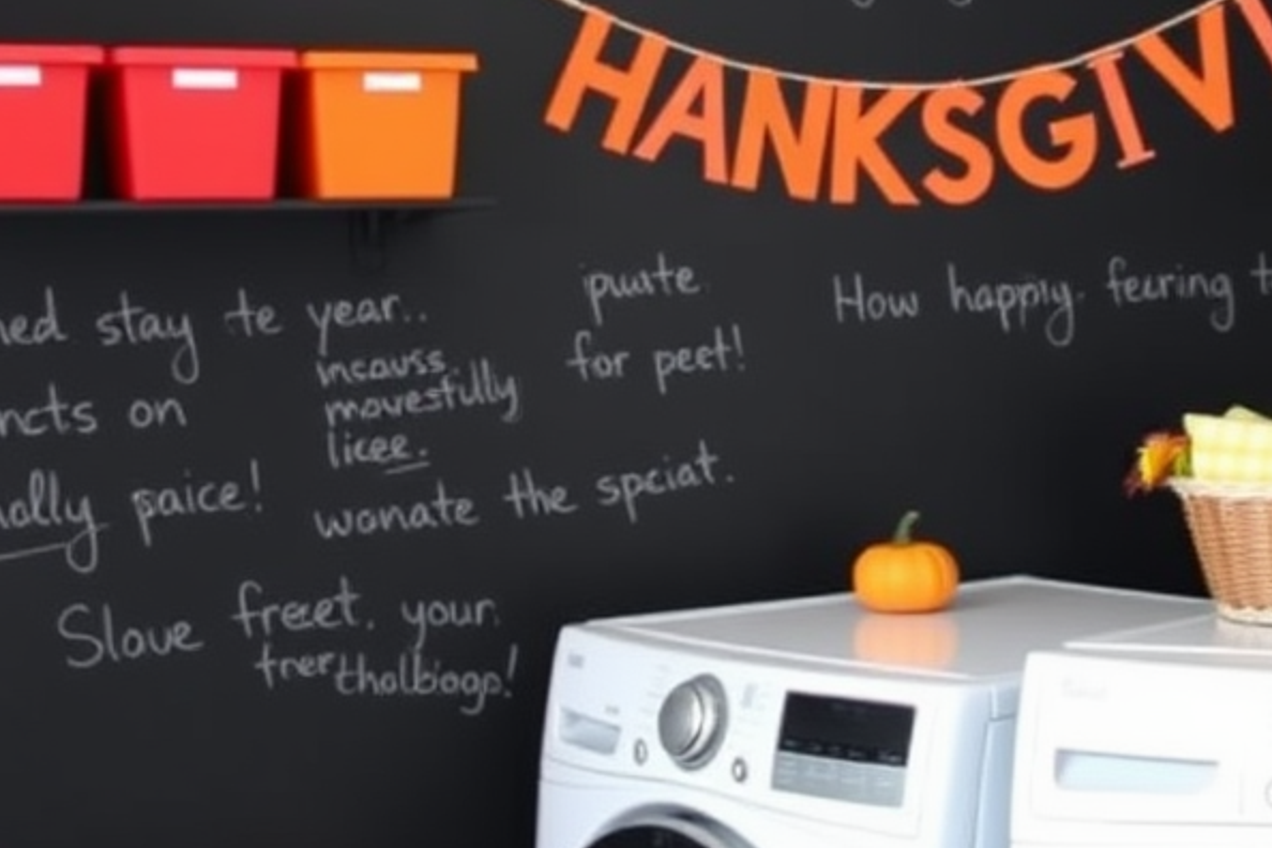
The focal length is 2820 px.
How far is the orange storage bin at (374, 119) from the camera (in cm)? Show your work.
Edges: (294, 128), (461, 128)
True size ≈ 17.2 cm
Size in the image = 461 - 294 = 167 px
Distance = focal length · true size / size in the image = 2820 · 17.2 / 167 = 290.4 cm
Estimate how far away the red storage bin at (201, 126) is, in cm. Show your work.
Edges: (107, 126), (283, 126)
True size ≈ 17.6 cm
Size in the image = 283 - 107 = 176 px
Distance = focal length · true size / size in the image = 2820 · 17.6 / 176 = 282.0 cm
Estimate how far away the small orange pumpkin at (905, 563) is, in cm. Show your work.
Edges: (850, 579), (960, 579)
True size ≈ 11.7 cm
Size in the image = 960 - 850 = 110 px
Distance = focal length · true size / size in the image = 2820 · 11.7 / 110 = 299.9 cm
